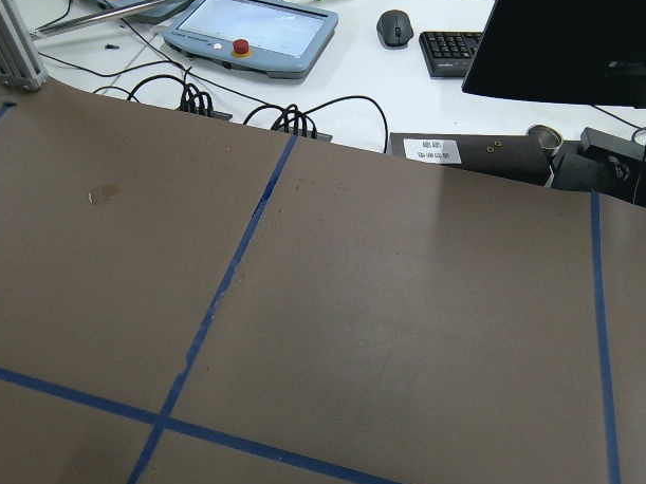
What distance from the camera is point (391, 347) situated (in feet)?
1.627

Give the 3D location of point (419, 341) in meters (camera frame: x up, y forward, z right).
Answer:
(-0.102, 0.500, 0.098)

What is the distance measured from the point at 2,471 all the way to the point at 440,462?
37.5cm

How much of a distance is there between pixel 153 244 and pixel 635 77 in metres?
0.659

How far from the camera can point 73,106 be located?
68.9 centimetres

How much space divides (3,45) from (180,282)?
1.369 ft

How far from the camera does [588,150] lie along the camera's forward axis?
0.767 meters

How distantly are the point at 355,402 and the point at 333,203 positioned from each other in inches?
9.65

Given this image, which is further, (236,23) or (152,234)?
(236,23)

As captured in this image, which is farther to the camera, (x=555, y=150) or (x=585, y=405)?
(x=555, y=150)

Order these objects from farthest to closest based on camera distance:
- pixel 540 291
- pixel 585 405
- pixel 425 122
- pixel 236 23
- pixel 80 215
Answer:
pixel 236 23 → pixel 425 122 → pixel 80 215 → pixel 540 291 → pixel 585 405

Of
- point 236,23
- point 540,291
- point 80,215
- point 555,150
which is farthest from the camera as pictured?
point 236,23

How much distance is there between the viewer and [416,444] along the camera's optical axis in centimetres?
44.2

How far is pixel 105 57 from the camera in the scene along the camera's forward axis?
93.0cm

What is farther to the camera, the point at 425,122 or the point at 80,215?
the point at 425,122

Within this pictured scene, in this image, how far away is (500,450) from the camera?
0.442 m

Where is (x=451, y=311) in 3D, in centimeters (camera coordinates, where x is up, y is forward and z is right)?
(-7.4, 52.4, 13.8)

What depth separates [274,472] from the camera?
42.3 cm

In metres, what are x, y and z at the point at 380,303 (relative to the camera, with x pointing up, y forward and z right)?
(-0.066, 0.525, 0.061)

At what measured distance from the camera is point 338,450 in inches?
17.16

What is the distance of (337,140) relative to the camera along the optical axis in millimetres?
828

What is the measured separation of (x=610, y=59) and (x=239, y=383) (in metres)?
0.606

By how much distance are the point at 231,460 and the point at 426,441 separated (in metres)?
0.175
